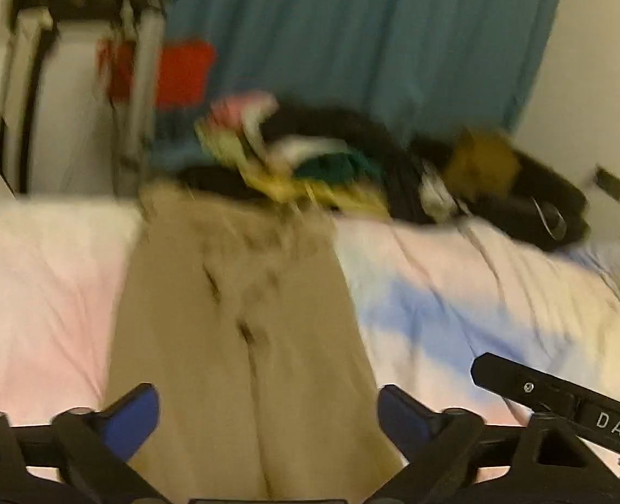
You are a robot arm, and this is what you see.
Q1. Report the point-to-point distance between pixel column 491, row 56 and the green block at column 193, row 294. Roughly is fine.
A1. This photo doesn't show any green block.

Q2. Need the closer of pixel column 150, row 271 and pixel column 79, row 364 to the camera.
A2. Pixel column 79, row 364

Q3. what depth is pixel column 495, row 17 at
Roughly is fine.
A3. 1.4 m

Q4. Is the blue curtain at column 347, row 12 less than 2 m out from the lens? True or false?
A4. True

